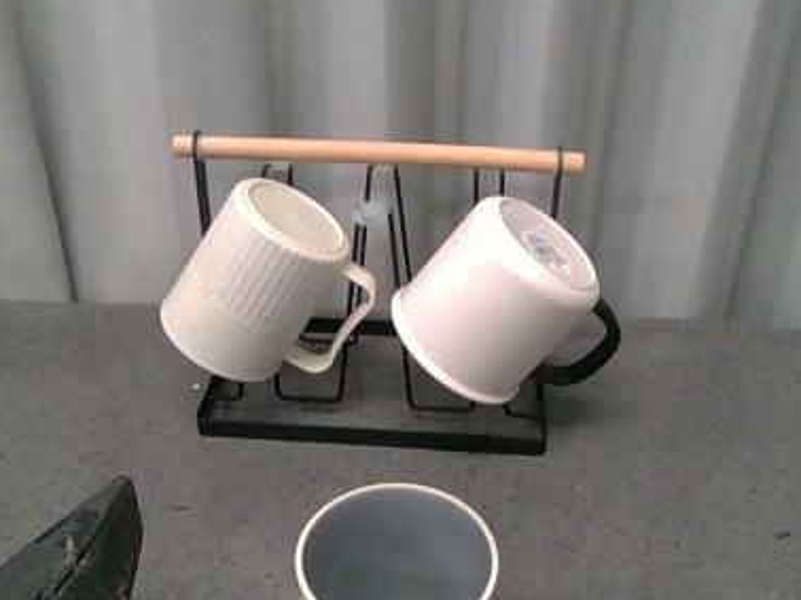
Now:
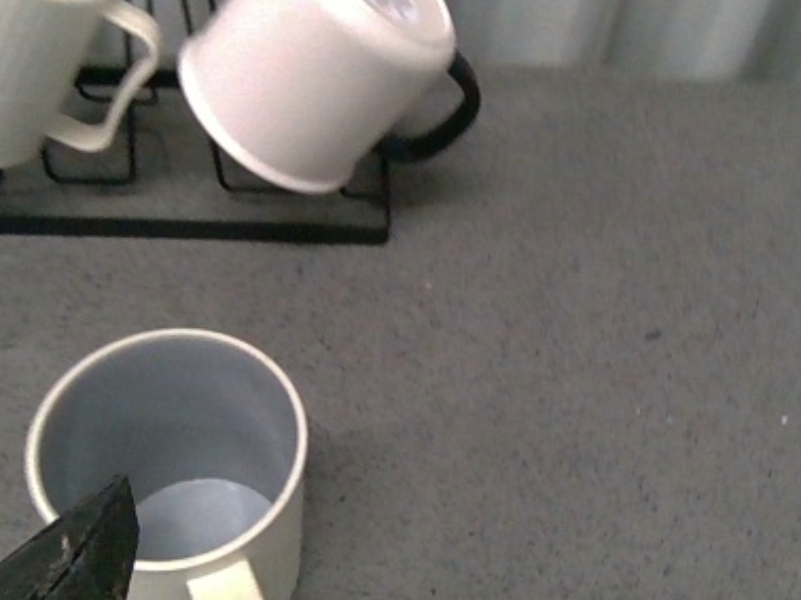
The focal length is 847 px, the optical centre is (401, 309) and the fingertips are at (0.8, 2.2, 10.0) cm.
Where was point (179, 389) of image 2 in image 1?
[394, 534]
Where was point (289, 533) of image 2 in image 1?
out of view
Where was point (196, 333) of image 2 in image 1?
[410, 488]
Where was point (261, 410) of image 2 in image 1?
[457, 556]
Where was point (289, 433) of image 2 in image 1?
[481, 569]
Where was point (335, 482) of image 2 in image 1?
out of view
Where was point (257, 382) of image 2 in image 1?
[457, 529]
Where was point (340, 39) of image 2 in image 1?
[514, 284]
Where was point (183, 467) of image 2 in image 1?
out of view
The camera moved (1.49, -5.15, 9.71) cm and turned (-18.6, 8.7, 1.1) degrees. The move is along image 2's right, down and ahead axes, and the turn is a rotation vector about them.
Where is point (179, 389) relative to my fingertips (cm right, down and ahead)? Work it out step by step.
Match in image 1: (394, 534)
Lens distortion: small
Without the rotation = (394, 534) rotated by (18.6, -8.7, -1.1) degrees = (267, 256)
Shift in y = 256 − 389 = -133 px
Pixels from centre = 256 − 309 = -53 px
Depth = (focal length × move down − pixels from centre × move ahead) ÷ shift = (847 × (-5.15) − (-53) × 9.71) ÷ (-133) = (-4362.05 − (-514.63)) ÷ (-133) = -3847.42 ÷ (-133) = 28.9 cm
Right of the camera = (x − centre x) × depth ÷ focal length = (179 − 401) × 28.9 ÷ 847 = -7.6 cm
Down from the camera = (y − centre y) × depth ÷ focal length = (389 − 309) × 28.9 ÷ 847 = 2.7 cm
Offset = (right, down, depth) − fingertips = (-7.6, 2.7, 28.9) − (0.8, 2.2, 10.0) = (-8.4, 0.5, 18.9) cm
Would the fingertips close on that exact spot? no
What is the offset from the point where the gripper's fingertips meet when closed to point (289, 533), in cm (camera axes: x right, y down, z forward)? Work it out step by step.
Match in image 1: out of view, so can't triangulate
Depth ≈ 26.4 cm
Right of the camera = (x − centre x) × depth ÷ focal length = (289 − 401) × 26.4 ÷ 847 = -3.5 cm
Down from the camera = (y − centre y) × depth ÷ focal length = (533 − 309) × 26.4 ÷ 847 = 7.0 cm
Offset = (right, down, depth) − fingertips = (-3.5, 7.0, 26.4) − (0.8, 2.2, 10.0) = (-4.3, 4.8, 16.4) cm
Would the fingertips close on that exact spot? no
